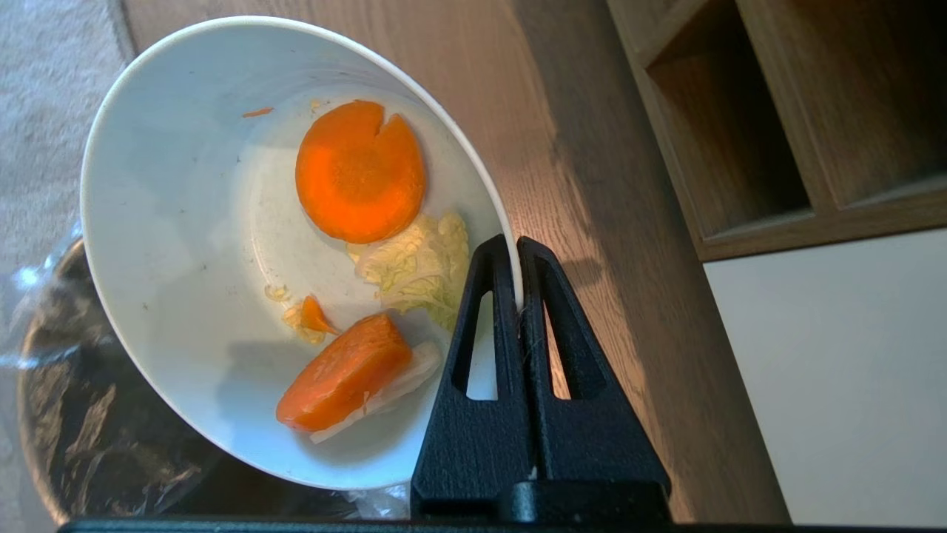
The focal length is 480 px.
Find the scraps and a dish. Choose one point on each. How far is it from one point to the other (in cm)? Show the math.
Scraps: pixel (360, 172), depth ≈ 13.8 cm
Dish: pixel (169, 244), depth ≈ 14.1 cm
Difference in the image plane ≈ 6.2 cm
Depth difference = 14.1 − 13.8 = 0.3 cm
Total distance = √(difference in the image plane² + depth difference²) = √(6.2² + 0.3²) = 6.2 cm
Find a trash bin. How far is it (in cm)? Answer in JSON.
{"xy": [89, 422], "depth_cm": 20.7}
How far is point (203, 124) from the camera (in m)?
0.133
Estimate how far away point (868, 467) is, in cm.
32.3
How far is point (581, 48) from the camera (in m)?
0.583
